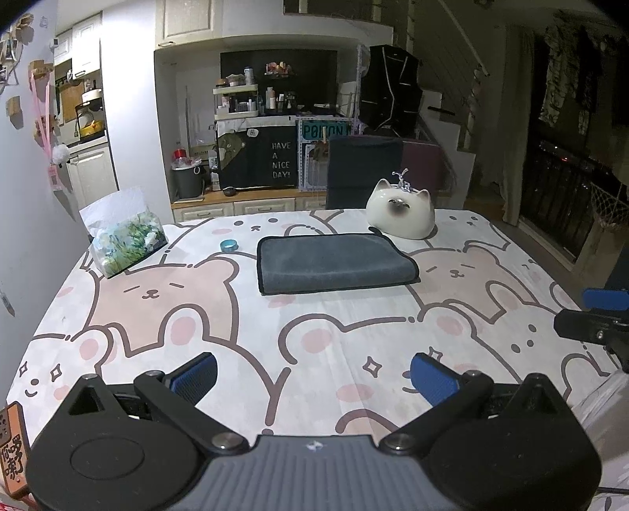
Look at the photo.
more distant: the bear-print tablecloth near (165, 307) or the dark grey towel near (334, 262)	dark grey towel
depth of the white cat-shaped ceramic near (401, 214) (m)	0.66
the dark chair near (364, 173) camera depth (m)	1.35
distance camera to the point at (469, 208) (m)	2.55
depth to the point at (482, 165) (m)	2.64
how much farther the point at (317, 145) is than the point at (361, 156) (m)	0.73
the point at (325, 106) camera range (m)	2.11
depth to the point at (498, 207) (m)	2.57
